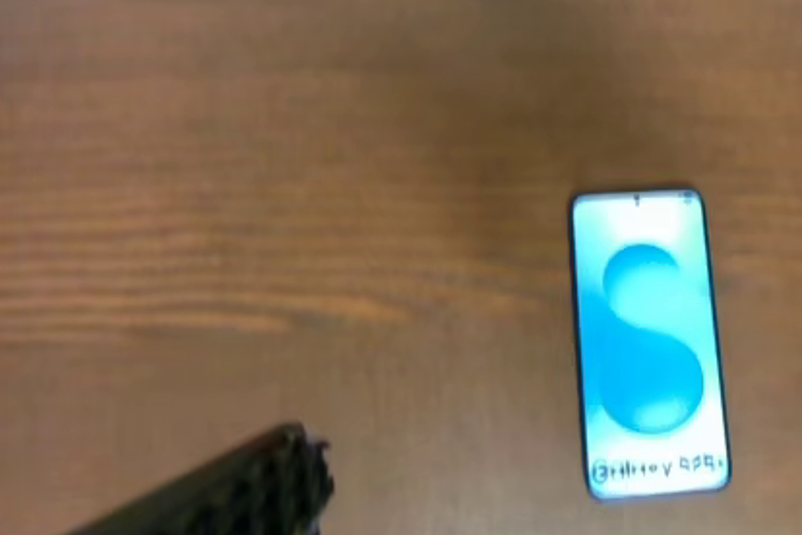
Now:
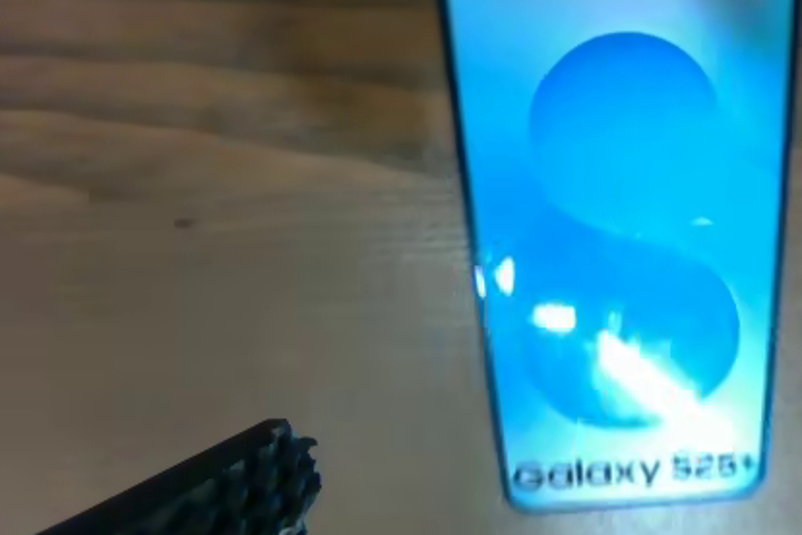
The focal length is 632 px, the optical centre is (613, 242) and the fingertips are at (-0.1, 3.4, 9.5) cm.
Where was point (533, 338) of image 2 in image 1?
[605, 383]
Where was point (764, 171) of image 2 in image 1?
[704, 302]
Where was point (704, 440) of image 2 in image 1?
[694, 447]
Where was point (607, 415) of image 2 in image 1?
[642, 430]
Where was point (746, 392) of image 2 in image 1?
[713, 417]
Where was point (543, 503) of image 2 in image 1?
[608, 490]
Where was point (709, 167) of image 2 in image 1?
[680, 299]
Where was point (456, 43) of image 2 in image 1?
[576, 250]
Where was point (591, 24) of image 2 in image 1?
[627, 241]
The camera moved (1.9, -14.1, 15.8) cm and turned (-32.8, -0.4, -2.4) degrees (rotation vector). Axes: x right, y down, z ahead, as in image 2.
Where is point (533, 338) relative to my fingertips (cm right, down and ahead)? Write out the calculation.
Same point in image 1: (605, 383)
Lens distortion: small
Without the rotation = (605, 383) rotated by (32.8, 0.4, 2.4) degrees = (611, 9)
Shift in y = 9 - 338 = -329 px
Pixels from centre = 9 - 242 = -233 px
Depth = (focal length × move down - pixels from centre × move ahead) / shift = (632 × (-14.1) - (-233) × 15.8) / (-329) = (-8911.2 - (-3681.4)) / (-329) = -5229.8 / (-329) = 15.9 cm
Right of the camera = (x - centre x) × depth / focal length = (533 - 613) × 15.9 / 632 = -2.0 cm
Down from the camera = (y - centre y) × depth / focal length = (338 - 242) × 15.9 / 632 = 2.4 cm
Offset = (right, down, depth) - fingertips = (-2.0, 2.4, 15.9) - (-0.1, 3.4, 9.5) = (-1.9, -1.0, 6.4) cm
Is that point where the fingertips would close? no
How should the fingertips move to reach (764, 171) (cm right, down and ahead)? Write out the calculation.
Same point in image 1: (704, 302)
Lens distortion: small
Without the rotation = (704, 302) rotated by (32.8, 0.4, 2.4) degrees = (725, -81)
Shift in y = -81 - 171 = -252 px
Pixels from centre = -81 - 242 = -323 px
Depth = (focal length × move down - pixels from centre × move ahead) / shift = (632 × (-14.1) - (-323) × 15.8) / (-252) = (-8911.2 - (-5103.4)) / (-252) = -3807.8 / (-252) = 15.1 cm
Right of the camera = (x - centre x) × depth / focal length = (764 - 613) × 15.1 / 632 = 3.6 cm
Down from the camera = (y - centre y) × depth / focal length = (171 - 242) × 15.1 / 632 = -1.7 cm
Offset = (right, down, depth) - fingertips = (3.6, -1.7, 15.1) - (-0.1, 3.4, 9.5) = (3.7, -5.1, 5.6) cm
Is that point where the fingertips would close? no
